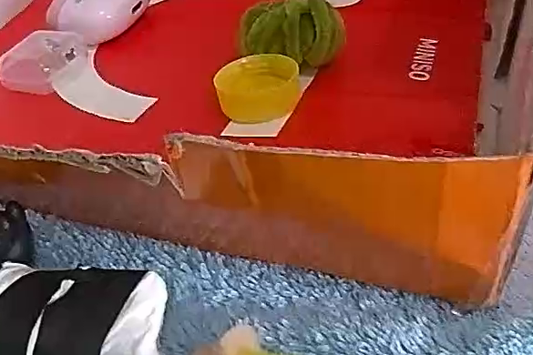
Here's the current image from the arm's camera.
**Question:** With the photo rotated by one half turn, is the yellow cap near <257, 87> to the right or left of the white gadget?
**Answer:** left

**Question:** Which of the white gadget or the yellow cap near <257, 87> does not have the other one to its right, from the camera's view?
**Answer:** the yellow cap

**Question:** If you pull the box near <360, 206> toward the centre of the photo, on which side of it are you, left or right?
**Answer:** left

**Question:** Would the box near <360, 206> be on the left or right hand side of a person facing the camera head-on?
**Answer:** left

